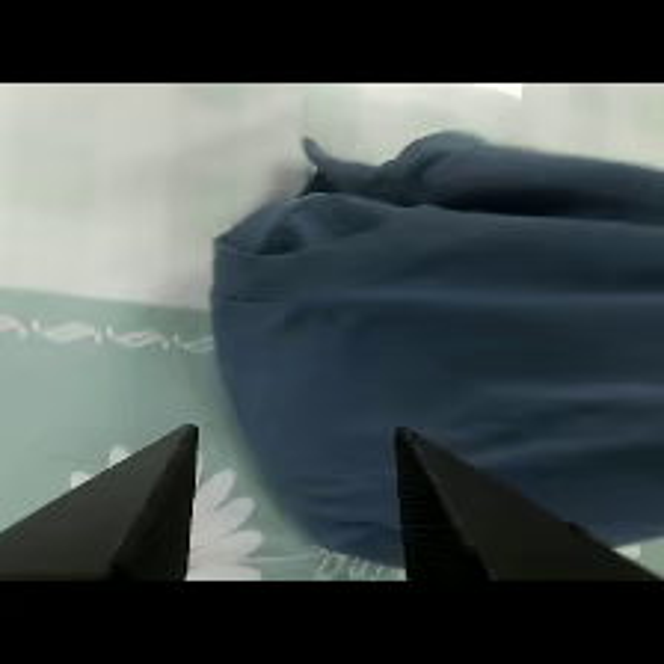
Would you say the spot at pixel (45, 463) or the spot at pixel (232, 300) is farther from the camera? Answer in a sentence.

Measured from the camera, the farther of the spot at pixel (45, 463) and the spot at pixel (232, 300) is the spot at pixel (232, 300).

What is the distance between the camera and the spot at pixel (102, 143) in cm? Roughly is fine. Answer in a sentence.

Seen from the camera, the spot at pixel (102, 143) lies at a depth of 37 cm.

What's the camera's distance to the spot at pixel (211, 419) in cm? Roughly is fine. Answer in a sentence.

The camera is separated from the spot at pixel (211, 419) by 38 cm.

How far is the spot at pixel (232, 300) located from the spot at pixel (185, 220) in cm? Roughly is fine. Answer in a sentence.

Between the spot at pixel (232, 300) and the spot at pixel (185, 220), the distance is 5 cm.

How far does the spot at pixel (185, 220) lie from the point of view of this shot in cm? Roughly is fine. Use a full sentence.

The distance between the camera and the spot at pixel (185, 220) comes out to 38 cm.

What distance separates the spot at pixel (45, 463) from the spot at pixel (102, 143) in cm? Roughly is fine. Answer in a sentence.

The direct distance between the spot at pixel (45, 463) and the spot at pixel (102, 143) works out to 16 cm.

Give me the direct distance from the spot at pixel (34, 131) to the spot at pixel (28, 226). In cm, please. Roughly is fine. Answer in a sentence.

The actual distance between the spot at pixel (34, 131) and the spot at pixel (28, 226) is close to 5 cm.

